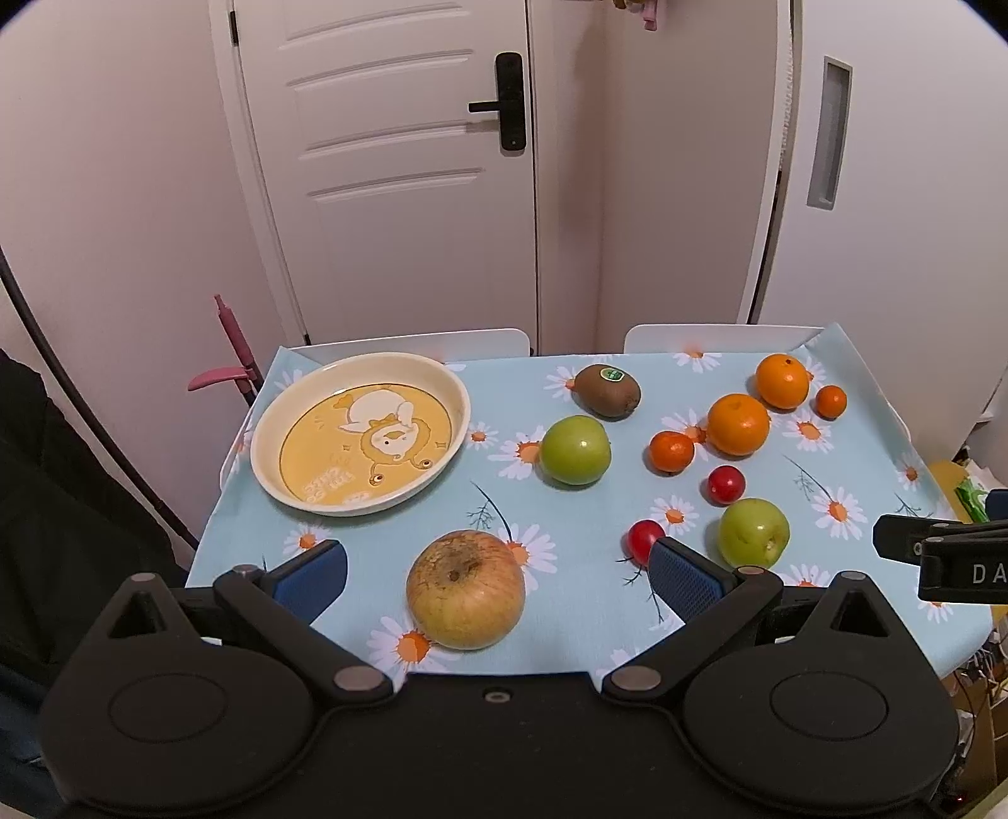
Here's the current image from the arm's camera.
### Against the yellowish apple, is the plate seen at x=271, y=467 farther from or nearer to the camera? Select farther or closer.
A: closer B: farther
B

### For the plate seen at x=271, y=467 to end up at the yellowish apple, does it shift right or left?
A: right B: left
A

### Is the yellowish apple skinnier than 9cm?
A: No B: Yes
B

